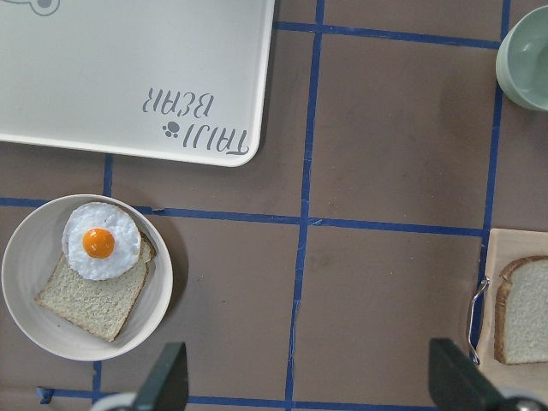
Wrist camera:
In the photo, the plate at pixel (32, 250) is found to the left of the gripper.
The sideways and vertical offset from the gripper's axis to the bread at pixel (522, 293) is 12 in to the right and 3 in down.
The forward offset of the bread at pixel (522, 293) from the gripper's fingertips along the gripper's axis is 13 in.
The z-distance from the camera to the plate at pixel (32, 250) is 19 in.
